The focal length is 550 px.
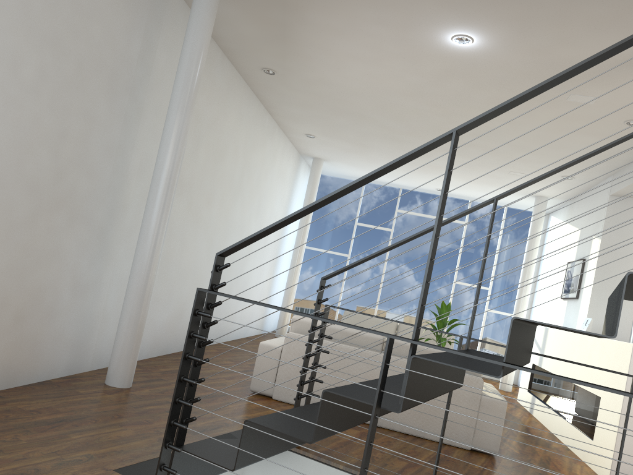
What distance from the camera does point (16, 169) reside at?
95.1 inches

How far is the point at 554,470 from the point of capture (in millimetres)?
3297

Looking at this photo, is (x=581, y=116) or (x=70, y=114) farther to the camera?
(x=581, y=116)

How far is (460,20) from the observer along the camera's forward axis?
10.0 feet

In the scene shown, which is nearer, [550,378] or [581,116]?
[581,116]

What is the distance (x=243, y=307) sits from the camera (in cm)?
612

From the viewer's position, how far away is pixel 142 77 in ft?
10.6

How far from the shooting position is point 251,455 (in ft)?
6.01

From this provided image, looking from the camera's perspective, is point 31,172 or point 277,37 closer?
point 31,172

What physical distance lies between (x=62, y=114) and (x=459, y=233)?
6.18 m

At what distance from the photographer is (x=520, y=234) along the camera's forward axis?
773 centimetres

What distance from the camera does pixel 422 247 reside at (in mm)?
7939

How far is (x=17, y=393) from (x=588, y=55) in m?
3.52

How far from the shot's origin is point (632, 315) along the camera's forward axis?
503cm

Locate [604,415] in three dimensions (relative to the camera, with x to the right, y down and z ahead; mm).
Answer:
(1842, 1043, 3500)

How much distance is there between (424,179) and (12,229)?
5.52 metres

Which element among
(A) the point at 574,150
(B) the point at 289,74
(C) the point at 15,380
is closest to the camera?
(C) the point at 15,380

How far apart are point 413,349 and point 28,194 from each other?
6.34 feet

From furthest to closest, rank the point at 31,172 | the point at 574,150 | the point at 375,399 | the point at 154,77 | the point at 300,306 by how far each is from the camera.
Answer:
the point at 300,306 > the point at 574,150 > the point at 154,77 > the point at 31,172 > the point at 375,399

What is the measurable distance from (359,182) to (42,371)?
6.96ft

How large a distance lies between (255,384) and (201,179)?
170 centimetres

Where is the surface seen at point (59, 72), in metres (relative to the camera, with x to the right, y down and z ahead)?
(-1.20, -0.83, 2.55)

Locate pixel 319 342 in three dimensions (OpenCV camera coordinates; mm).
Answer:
(17, 461, 2773)
